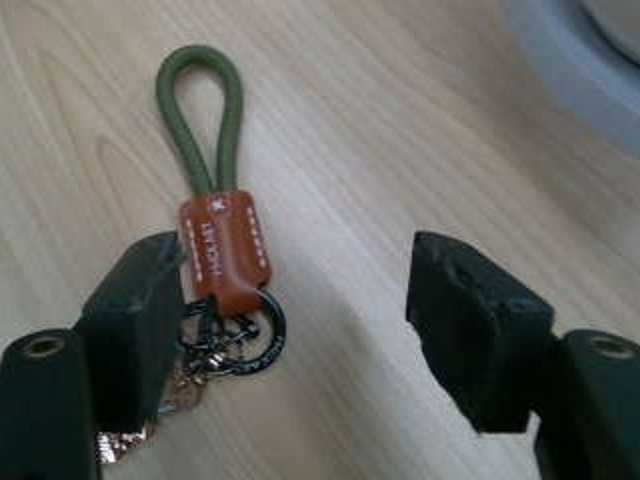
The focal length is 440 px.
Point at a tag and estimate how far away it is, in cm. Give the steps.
Position in the image: (229, 255)
Edges: (214, 195), (240, 312)
Apparent span = √((240 − 214)² + (312 − 195)²) = 120 px
Actual span ≈ 3.8 cm
Depth = focal length × actual span ÷ apparent span = 440 × 3.8 ÷ 120 = 13.9 cm
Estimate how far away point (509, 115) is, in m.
0.163
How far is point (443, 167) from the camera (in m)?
0.157
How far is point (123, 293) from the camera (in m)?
0.072
